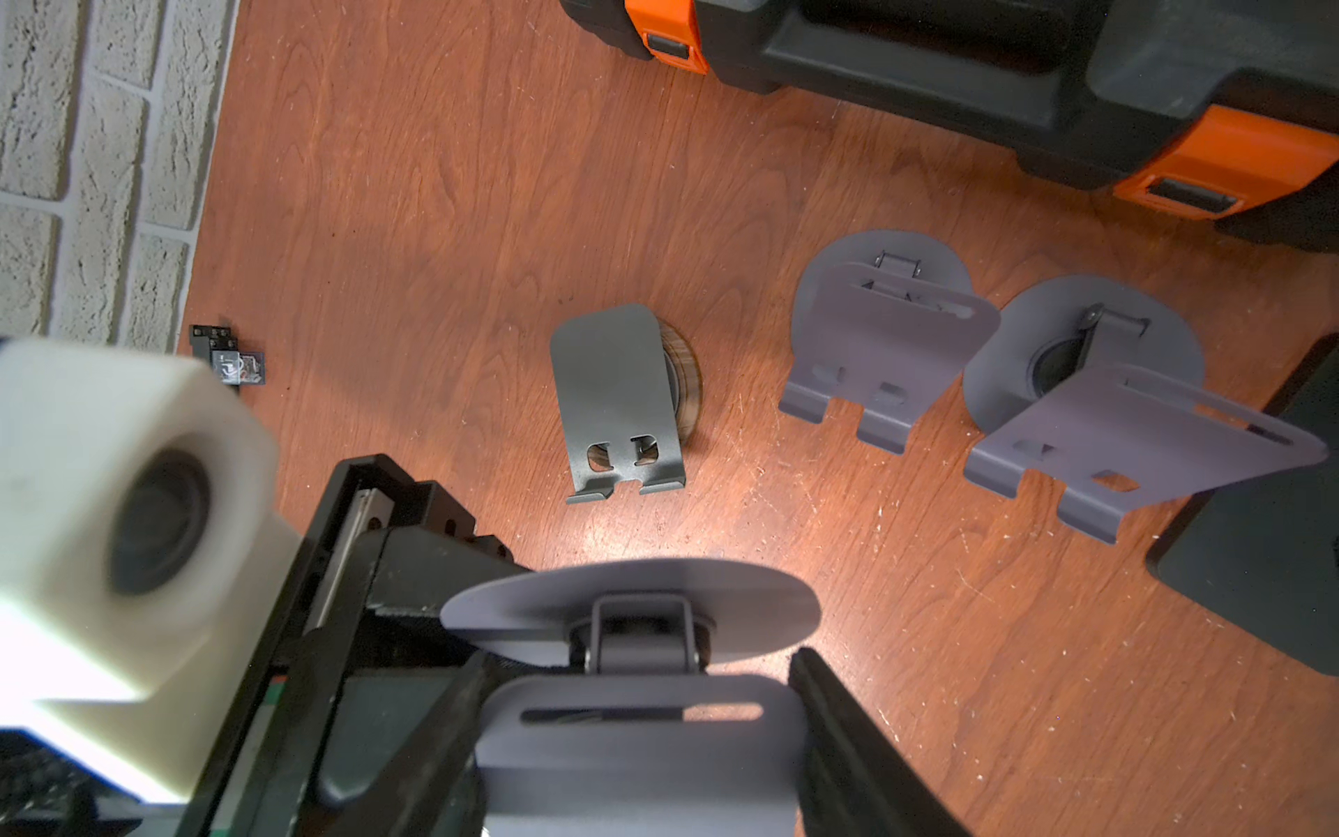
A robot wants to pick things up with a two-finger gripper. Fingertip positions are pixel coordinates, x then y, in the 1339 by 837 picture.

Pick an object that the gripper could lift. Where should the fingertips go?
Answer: [[791, 307], [1006, 324]]

